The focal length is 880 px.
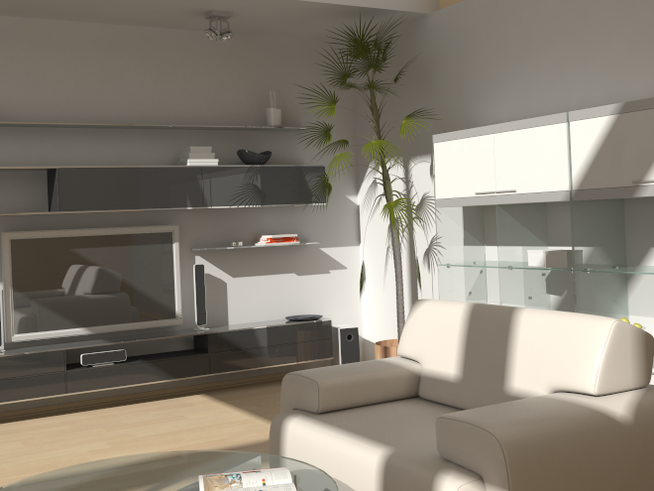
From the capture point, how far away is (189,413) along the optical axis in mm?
5853

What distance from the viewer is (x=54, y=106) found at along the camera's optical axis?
610 centimetres

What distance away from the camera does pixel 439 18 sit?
20.4 ft

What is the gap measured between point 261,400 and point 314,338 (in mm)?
807

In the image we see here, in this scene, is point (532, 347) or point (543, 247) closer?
point (532, 347)

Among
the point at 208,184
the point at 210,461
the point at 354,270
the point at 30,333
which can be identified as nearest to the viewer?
the point at 210,461

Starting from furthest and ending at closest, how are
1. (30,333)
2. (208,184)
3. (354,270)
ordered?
(354,270) → (208,184) → (30,333)

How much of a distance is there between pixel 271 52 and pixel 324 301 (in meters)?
2.04

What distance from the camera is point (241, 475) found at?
116 inches

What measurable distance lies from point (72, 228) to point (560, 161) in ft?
11.1

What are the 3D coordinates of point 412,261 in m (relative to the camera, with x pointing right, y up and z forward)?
(0.65, -0.12, 6.67)

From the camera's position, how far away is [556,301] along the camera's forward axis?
537cm

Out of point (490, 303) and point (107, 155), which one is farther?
point (107, 155)

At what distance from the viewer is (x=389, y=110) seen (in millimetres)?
6832

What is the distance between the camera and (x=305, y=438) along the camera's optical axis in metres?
3.51

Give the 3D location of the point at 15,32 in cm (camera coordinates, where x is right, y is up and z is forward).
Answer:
(-212, 145, 597)

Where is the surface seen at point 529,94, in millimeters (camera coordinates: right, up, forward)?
(1274, 947, 5465)

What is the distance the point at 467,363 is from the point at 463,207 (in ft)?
7.64

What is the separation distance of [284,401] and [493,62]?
9.54 ft

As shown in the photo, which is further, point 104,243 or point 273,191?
point 273,191

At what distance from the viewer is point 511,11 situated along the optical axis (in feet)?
18.2

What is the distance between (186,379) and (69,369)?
3.18ft

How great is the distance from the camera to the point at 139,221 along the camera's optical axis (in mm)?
6410
